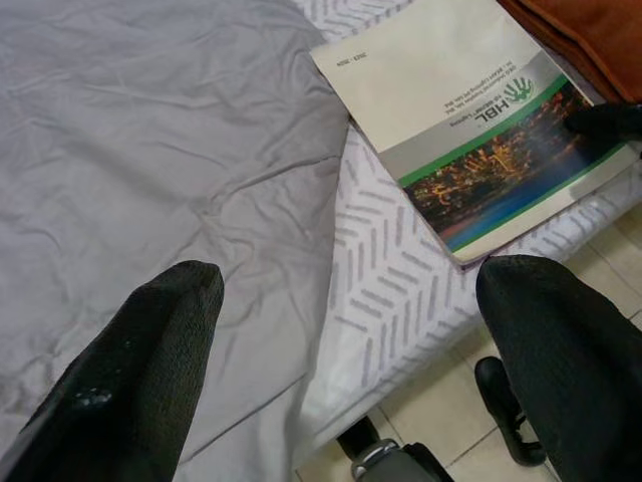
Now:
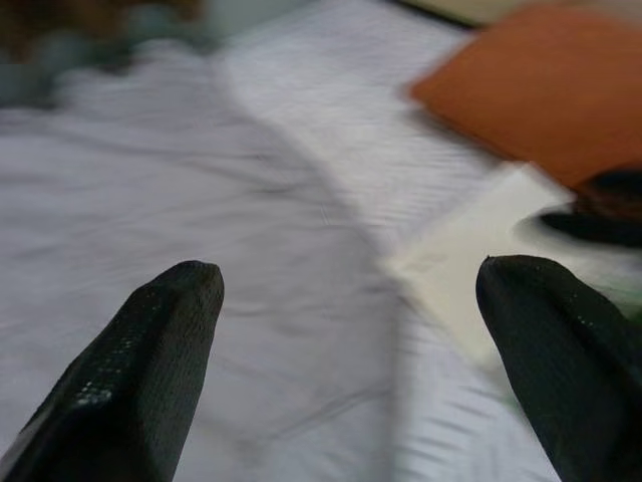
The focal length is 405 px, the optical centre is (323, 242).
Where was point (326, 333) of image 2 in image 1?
[269, 123]
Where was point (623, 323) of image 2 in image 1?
on the gripper
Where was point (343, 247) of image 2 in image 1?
[286, 45]
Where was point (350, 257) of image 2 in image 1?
[293, 55]
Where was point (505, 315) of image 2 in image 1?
on the gripper
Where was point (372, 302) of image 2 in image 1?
[312, 96]
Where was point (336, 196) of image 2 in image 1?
out of view
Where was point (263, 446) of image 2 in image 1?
[214, 212]
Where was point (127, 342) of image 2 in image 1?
on the gripper
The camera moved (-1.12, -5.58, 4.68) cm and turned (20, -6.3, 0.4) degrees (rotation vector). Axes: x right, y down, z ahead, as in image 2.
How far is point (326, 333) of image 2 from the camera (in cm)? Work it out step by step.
Same point in image 1: (269, 123)
Lens distortion: small
Corrected for the turn = (269, 123) rotated by (-20, 6.3, -0.4) degrees = (315, 268)
Disparity in y = 268 - 333 = -65 px
Pixels from centre = 268 - 242 = 26 px
Depth = (focal length * move down - pixels from centre * move ahead) / disparity = (405 * (-5.58) - 26 * 4.68) / (-65) = (-2259.9 - 121.68) / (-65) = -2381.58 / (-65) = 36.6 cm
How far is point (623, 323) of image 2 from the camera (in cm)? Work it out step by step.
Same point in image 1: it moves with the camera, so can't triangulate
Estimated depth ≈ 6.4 cm
